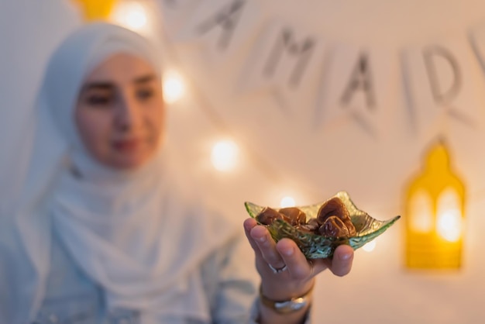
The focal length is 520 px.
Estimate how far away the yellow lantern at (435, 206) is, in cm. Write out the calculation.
Edges: (435, 144), (435, 269)
Actual size ≈ 30.4 cm
Size in the image = 269 - 144 = 125 px
Depth = focal length · actual size / size in the image = 520 · 30.4 / 125 = 126.5 cm
